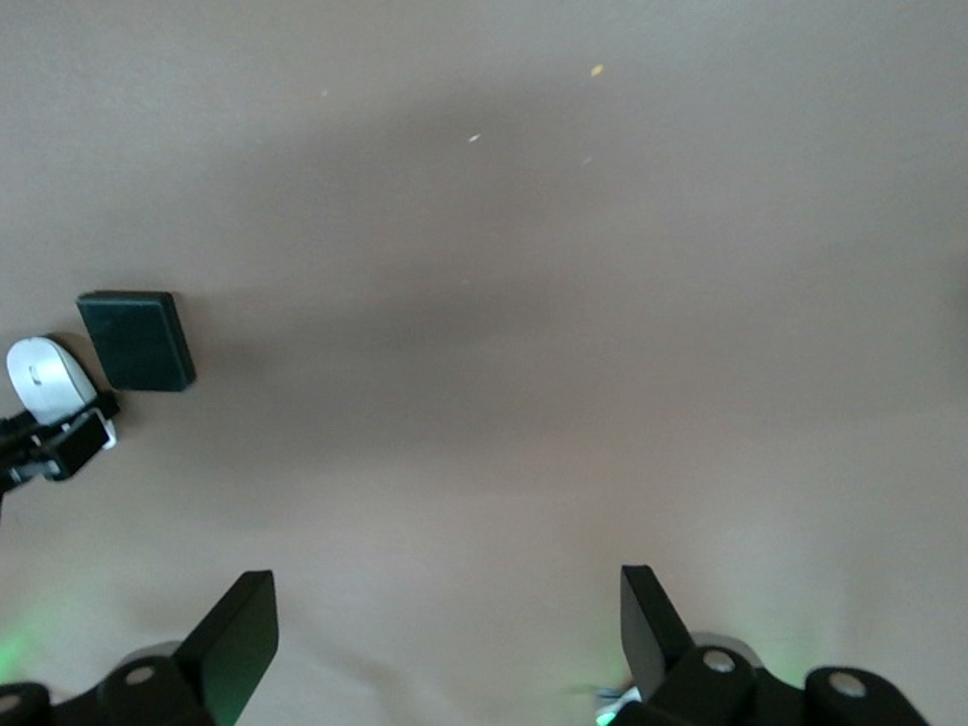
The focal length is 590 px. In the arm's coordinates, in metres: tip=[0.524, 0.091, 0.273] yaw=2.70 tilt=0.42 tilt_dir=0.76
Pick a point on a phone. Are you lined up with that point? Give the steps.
Phone: pixel (136, 339)
Spot straight below the gripper: (528, 261)
Gap right in the picture ~ -0.302 m
Gap up in the picture ~ -0.066 m
Picture right, in the arm's axes = (cos(yaw), sin(yaw)) = (cos(2.70), sin(2.70)) = (-0.904, 0.427)
Picture up, in the arm's axes = (-sin(yaw), cos(yaw)) = (-0.427, -0.904)
Move = gap right * picture right + gap up * picture up = -0.302 * (-0.904, 0.427) + (-0.066) * (-0.427, -0.904) = (0.301, -0.069) m
Target = tip + move = (0.524, 0.091) + (0.301, -0.069) = (0.825, 0.022) m
Distance to move = sqrt(0.301**2 + (-0.069)**2) = 0.309 m
Lined up (within 0.02 m)? 0.309 >= 0.02, so no
